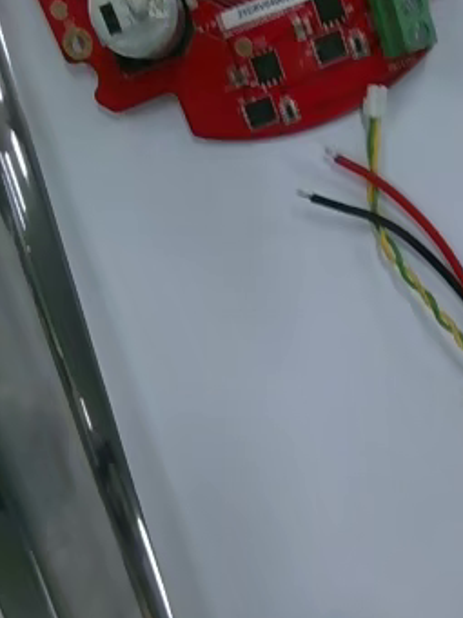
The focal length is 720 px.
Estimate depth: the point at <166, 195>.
The range from the camera to the point at <166, 195> is 15.9 cm.
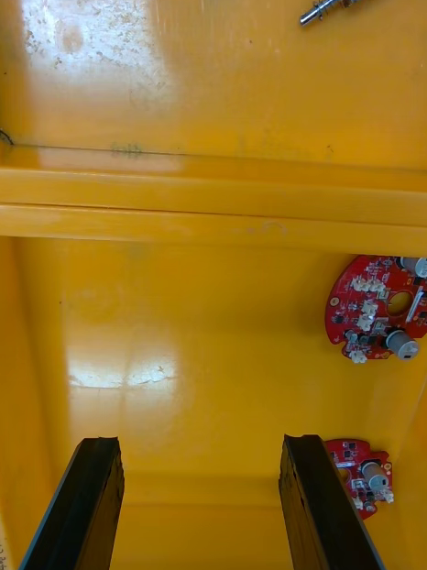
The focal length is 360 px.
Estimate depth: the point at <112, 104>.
The range from the camera to the point at <112, 104> is 19.9 cm.
